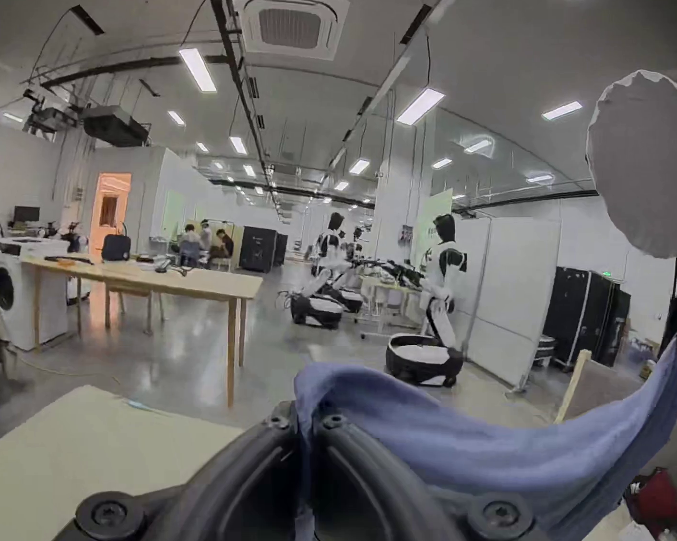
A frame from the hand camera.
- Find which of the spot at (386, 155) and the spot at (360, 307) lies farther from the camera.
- the spot at (386, 155)
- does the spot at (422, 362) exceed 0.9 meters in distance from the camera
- yes
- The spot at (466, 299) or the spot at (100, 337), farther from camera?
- I'd go with the spot at (466, 299).
